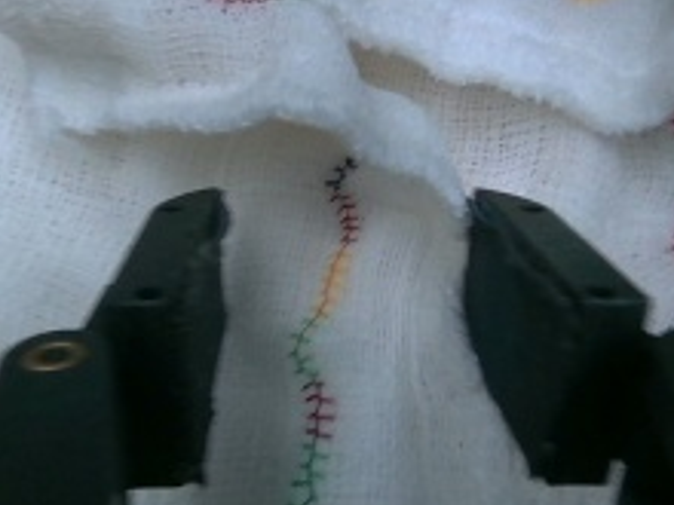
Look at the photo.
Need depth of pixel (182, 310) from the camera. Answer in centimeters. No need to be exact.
7 centimeters
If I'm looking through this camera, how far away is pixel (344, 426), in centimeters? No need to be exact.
9 centimeters
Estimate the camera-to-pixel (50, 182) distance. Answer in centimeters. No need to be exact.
10 centimeters
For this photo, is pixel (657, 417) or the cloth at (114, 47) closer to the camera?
pixel (657, 417)
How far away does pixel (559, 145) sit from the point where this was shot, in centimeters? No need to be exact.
11 centimeters
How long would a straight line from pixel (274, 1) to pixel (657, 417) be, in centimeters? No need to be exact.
7 centimeters
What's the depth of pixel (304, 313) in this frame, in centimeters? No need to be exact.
10 centimeters
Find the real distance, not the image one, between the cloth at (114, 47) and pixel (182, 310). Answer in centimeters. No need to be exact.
5 centimeters
